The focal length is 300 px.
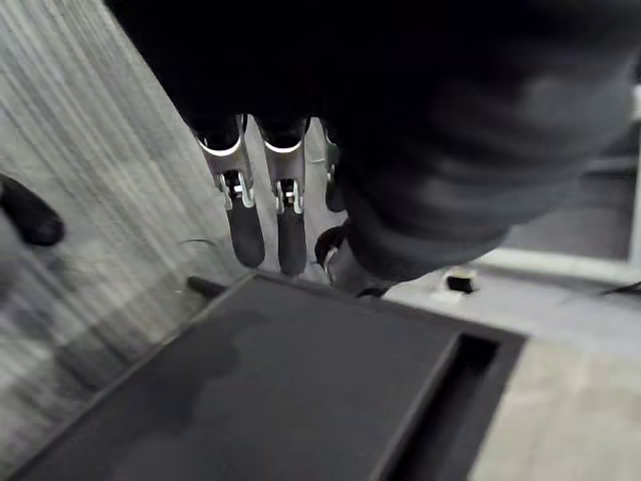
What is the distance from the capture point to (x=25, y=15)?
1.311 ft

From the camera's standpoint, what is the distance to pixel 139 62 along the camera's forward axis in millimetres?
505

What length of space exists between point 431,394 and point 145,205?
1.808ft

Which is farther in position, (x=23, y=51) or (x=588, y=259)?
(x=588, y=259)

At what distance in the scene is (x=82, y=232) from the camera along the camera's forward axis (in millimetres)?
488

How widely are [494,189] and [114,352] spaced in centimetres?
65.4

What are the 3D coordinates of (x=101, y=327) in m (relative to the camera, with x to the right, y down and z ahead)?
(-0.384, 0.129, 0.521)

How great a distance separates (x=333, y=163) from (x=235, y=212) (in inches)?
2.14

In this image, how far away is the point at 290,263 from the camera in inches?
6.54

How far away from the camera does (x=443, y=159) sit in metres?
0.062

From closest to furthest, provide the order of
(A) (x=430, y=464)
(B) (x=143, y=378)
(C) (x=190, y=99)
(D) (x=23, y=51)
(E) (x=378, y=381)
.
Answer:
1. (C) (x=190, y=99)
2. (A) (x=430, y=464)
3. (E) (x=378, y=381)
4. (B) (x=143, y=378)
5. (D) (x=23, y=51)

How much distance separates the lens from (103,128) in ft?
1.591

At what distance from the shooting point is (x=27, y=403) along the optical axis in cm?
46.5

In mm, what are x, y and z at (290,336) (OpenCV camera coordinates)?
(-35, 80, 285)

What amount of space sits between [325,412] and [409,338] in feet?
0.269

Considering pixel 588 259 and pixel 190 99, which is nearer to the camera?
pixel 190 99

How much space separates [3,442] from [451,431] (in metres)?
0.650

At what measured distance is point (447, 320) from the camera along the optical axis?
0.772 feet

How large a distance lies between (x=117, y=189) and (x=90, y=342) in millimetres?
259

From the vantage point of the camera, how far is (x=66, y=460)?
10.62 inches

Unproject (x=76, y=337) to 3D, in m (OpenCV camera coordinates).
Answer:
(-0.409, 0.140, 0.499)

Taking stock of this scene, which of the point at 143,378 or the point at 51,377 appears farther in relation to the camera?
the point at 51,377

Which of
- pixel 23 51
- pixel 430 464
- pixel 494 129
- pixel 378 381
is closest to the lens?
pixel 494 129
